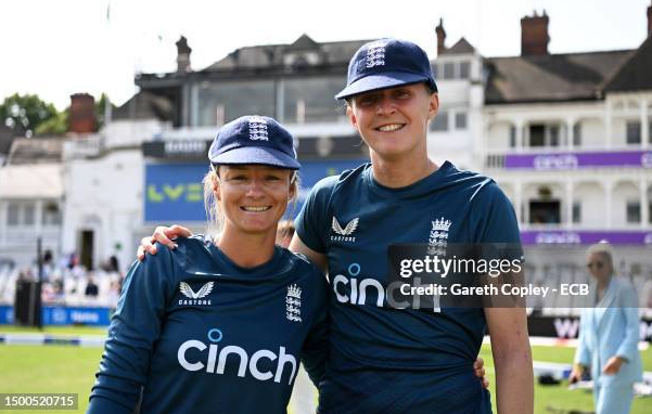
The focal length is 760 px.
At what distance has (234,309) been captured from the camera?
2806 millimetres

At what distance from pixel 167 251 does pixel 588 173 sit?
3427cm

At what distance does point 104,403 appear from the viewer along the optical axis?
2636 millimetres

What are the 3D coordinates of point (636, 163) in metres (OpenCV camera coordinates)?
(13.83, -1.96, 34.00)

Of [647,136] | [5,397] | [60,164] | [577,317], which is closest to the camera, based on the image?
[5,397]

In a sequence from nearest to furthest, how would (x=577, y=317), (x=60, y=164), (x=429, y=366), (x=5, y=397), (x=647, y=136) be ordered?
(x=429, y=366), (x=5, y=397), (x=577, y=317), (x=647, y=136), (x=60, y=164)

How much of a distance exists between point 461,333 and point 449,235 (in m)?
0.36

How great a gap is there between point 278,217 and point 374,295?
0.47 m

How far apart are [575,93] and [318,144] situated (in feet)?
40.5

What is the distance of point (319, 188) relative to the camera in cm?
318

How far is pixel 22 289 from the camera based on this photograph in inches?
863

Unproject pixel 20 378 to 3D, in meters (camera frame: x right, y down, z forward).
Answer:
(-4.72, 2.66, 11.80)

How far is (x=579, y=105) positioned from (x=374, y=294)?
116 ft

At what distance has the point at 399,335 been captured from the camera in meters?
2.71

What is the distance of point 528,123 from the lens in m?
36.9

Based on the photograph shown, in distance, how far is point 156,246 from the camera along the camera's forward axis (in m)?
2.88

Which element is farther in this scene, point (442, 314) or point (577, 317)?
point (577, 317)

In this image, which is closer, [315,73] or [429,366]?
[429,366]

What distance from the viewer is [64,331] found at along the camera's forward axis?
21601 millimetres

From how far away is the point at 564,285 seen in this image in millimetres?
4436

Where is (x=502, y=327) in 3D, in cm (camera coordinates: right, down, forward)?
(62, 42, 267)

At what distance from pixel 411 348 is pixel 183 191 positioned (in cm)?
3624

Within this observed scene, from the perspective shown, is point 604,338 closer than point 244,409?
No
